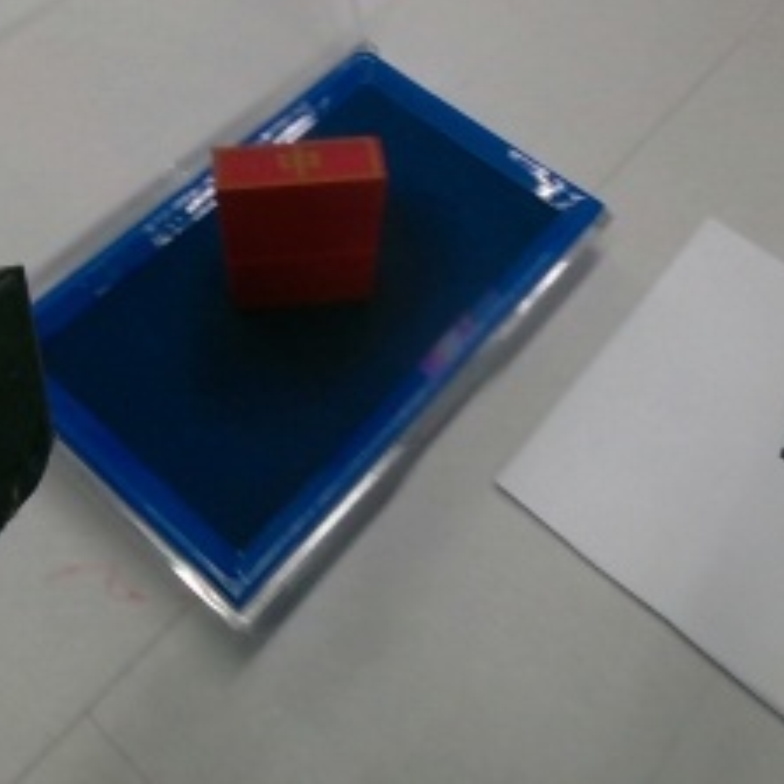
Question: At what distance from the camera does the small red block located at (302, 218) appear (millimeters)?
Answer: Looks like 155 mm.

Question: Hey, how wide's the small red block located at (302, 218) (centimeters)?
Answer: Maybe 3.3 cm.

